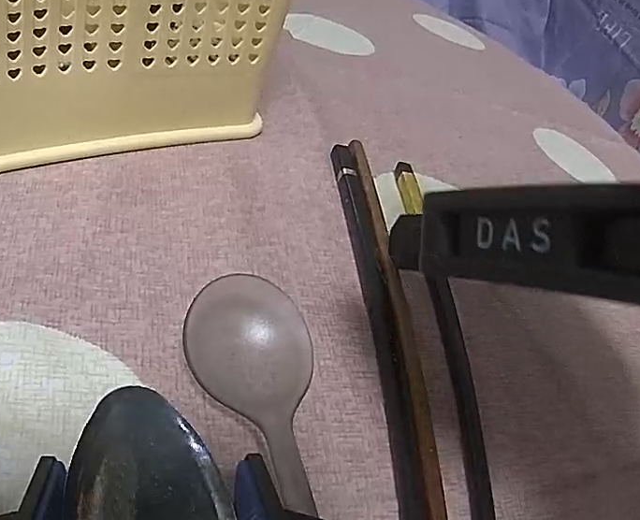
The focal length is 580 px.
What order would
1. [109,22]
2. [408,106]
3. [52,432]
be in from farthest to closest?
[408,106] → [109,22] → [52,432]

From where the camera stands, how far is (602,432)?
0.186 m

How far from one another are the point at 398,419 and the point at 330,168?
0.397ft

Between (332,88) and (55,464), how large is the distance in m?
0.257

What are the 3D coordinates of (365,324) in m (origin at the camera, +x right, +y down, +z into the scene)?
(0.015, 0.020, 0.183)

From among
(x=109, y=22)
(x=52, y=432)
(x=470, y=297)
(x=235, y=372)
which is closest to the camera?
(x=52, y=432)

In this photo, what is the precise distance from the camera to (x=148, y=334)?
0.153m

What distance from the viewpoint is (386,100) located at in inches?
12.64

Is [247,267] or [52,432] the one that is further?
[247,267]

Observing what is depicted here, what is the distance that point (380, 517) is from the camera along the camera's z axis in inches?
5.32

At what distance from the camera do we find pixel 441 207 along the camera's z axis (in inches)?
4.85

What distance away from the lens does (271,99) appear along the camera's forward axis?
277 millimetres

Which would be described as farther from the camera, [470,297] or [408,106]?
[408,106]

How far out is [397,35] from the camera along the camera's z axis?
0.431 m

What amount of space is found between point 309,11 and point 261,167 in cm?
23.8

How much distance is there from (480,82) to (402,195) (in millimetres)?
217

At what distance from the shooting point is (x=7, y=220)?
167 millimetres

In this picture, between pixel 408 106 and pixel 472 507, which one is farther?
pixel 408 106

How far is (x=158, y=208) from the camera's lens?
0.634 ft

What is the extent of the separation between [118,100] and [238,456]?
0.446 feet

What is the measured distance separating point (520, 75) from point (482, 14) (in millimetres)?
381

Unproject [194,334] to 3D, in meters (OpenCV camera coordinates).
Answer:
(-0.032, 0.019, 0.144)

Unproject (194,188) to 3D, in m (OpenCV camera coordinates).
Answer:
(-0.045, -0.026, 0.206)
